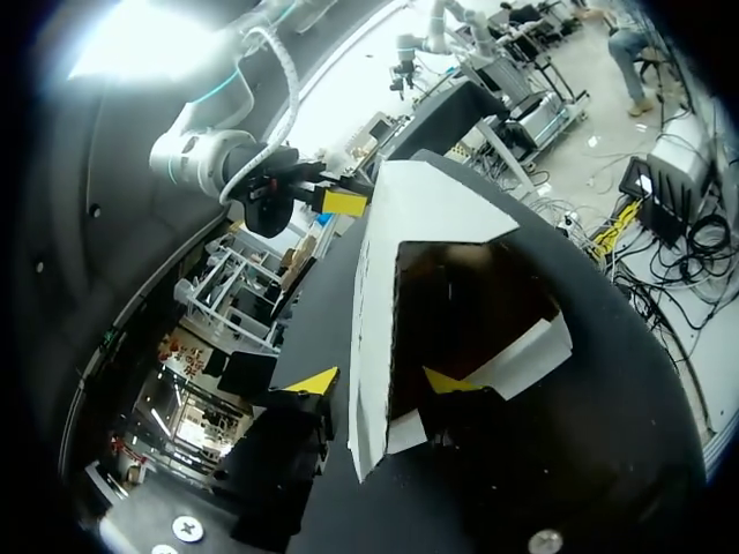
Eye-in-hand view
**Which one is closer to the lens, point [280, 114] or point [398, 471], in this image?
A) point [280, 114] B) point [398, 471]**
B) point [398, 471]

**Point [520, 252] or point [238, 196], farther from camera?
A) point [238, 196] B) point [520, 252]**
A) point [238, 196]

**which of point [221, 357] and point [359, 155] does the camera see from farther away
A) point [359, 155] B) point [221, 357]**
A) point [359, 155]

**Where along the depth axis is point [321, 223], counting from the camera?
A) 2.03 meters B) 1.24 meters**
A) 2.03 meters

